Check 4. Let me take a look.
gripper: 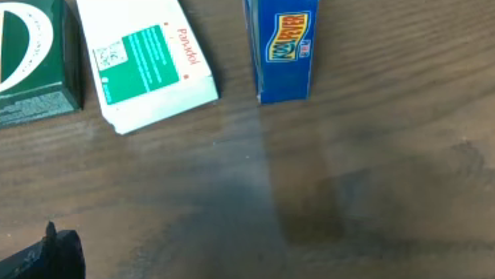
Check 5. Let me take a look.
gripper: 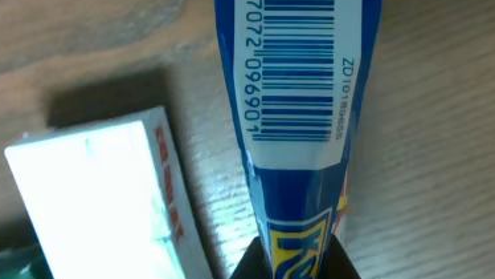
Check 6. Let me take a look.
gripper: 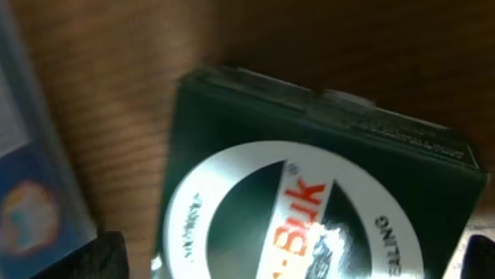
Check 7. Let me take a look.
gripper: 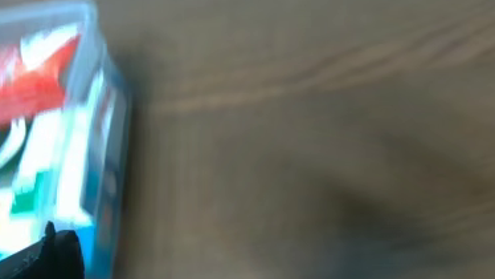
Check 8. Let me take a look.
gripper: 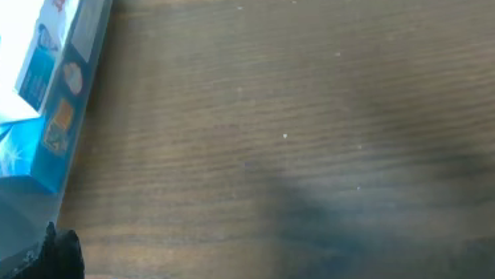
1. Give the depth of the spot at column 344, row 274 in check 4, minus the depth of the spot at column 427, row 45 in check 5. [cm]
2.7 centimetres
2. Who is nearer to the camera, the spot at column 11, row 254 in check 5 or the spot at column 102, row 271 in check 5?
the spot at column 102, row 271 in check 5
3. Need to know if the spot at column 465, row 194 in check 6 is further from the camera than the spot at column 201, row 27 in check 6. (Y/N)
N
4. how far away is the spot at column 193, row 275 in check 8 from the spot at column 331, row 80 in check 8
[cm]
12.7 centimetres
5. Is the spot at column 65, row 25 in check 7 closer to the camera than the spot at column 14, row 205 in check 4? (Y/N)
N
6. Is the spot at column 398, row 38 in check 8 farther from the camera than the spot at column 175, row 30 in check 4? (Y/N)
Y
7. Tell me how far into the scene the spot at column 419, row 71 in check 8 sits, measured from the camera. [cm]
23.5 centimetres
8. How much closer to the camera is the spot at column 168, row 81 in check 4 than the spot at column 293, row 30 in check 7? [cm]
22.3 centimetres
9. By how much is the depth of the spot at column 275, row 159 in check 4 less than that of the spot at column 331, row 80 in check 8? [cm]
3.7 centimetres
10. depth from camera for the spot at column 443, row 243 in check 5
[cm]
17.8 centimetres
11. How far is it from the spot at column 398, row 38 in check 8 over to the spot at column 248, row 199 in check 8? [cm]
13.2 centimetres
